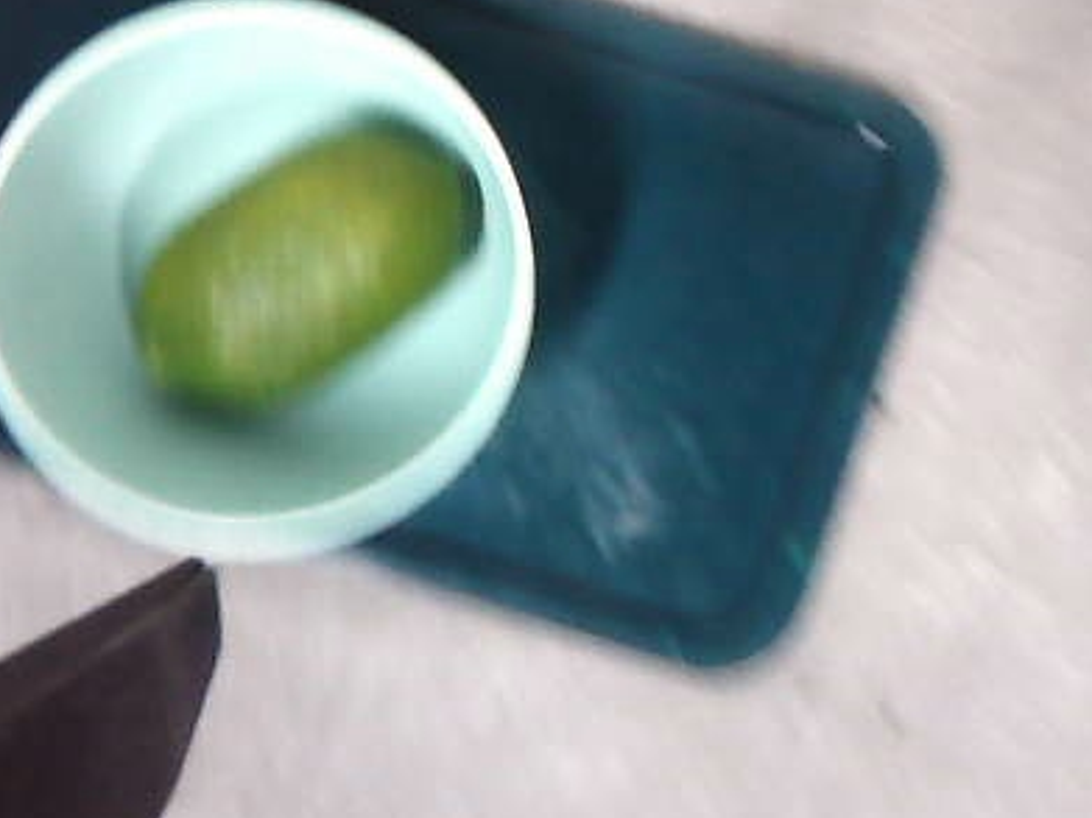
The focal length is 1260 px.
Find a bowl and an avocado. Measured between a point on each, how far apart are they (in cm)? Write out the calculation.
Bowl: pixel (43, 428), depth ≈ 27.4 cm
Avocado: pixel (300, 266), depth ≈ 28.2 cm
Offset across the image ≈ 6.3 cm
Depth offset = 28.2 - 27.4 = 0.8 cm
Distance = √(offset across the image² + depth offset²) = √(6.3² + 0.8²) = 6.4 cm
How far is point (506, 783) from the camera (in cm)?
33.4
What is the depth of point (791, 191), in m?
0.336
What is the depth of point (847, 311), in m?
0.335
